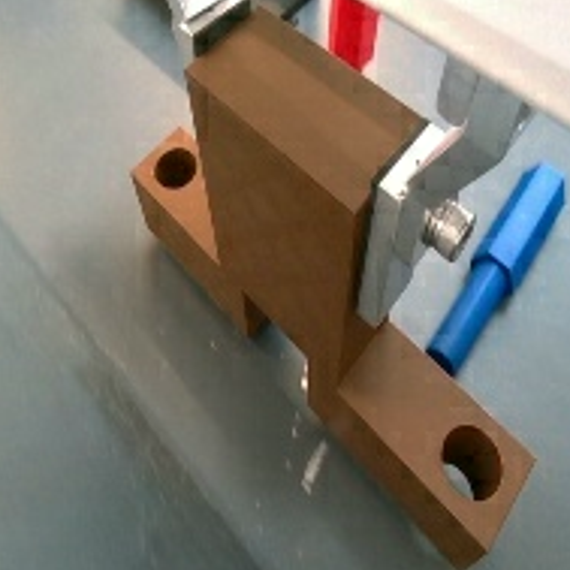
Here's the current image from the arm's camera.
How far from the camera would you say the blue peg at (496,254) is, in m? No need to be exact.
Around 0.21 m
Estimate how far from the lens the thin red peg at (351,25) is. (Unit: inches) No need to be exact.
Around 8 in
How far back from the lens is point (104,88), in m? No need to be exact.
Around 0.29 m
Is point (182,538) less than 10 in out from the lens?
Yes
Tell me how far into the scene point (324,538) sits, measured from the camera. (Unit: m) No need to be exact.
Around 0.18 m
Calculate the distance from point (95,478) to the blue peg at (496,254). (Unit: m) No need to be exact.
Around 0.18 m
